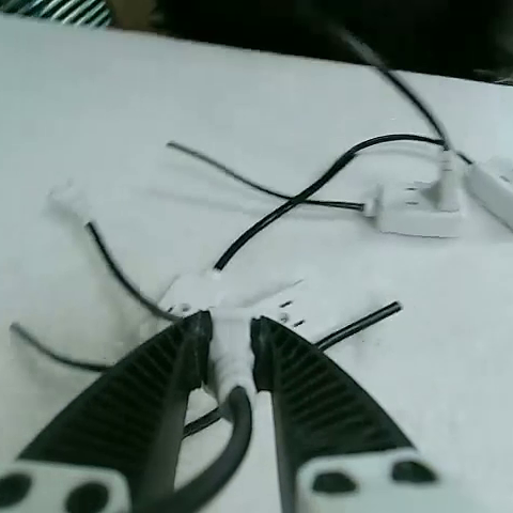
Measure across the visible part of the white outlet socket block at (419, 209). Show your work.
Actual size ~ 3.2 cm
Opposite edges: (418, 235), (421, 183)
Size in the image = sqrt((421 - 418)**2 + (235 - 183)**2) = 52 px
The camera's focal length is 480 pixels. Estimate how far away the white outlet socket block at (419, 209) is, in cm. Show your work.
Distance from the camera = focal length * actual size / size in the image = 480 * 3.2 / 52 = 29.5 cm
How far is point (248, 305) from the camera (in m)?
0.27
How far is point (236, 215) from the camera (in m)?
0.32
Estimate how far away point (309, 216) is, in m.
0.31
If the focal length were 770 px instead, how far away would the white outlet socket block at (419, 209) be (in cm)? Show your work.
Distance from the camera = focal length * actual size / size in the image = 770 * 3.2 / 52 = 47.4 cm
